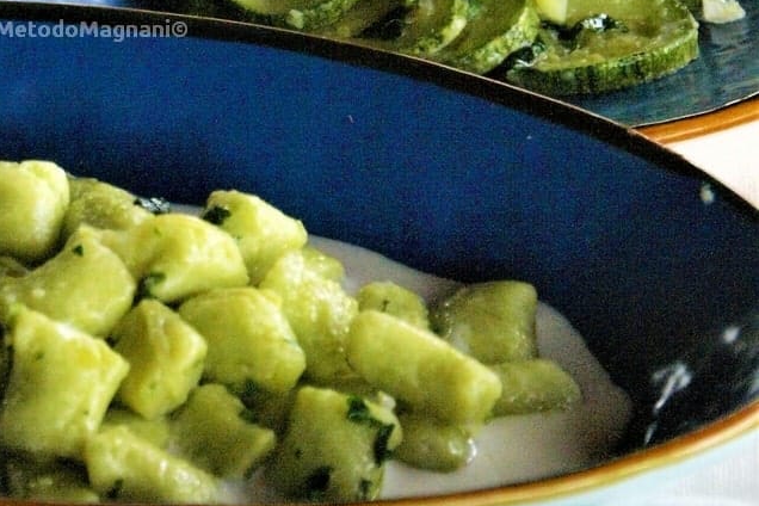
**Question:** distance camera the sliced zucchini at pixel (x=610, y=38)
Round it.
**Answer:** 63 cm

